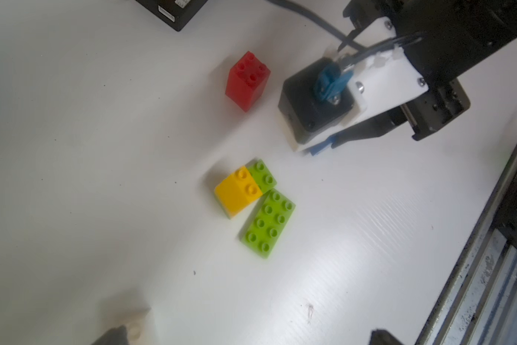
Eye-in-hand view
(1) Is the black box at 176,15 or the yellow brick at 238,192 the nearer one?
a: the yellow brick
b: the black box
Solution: a
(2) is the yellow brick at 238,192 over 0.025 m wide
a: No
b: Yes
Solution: b
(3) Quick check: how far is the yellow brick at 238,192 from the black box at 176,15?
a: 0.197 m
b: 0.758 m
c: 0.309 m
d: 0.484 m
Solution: a
